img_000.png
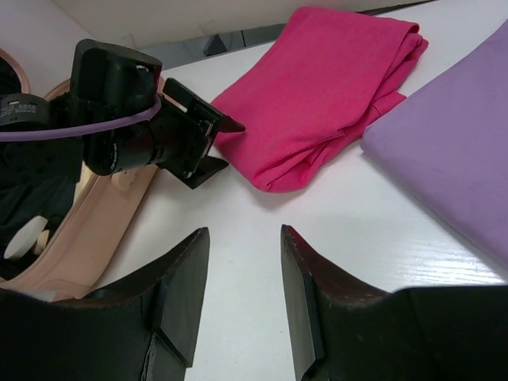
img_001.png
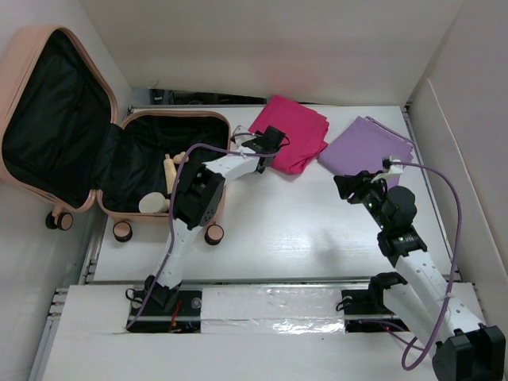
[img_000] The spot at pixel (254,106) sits 48.0cm from the camera.
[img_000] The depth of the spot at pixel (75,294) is 44.1cm.
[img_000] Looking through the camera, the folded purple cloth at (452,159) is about 29.7cm away.
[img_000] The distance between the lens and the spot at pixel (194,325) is 11.2cm.
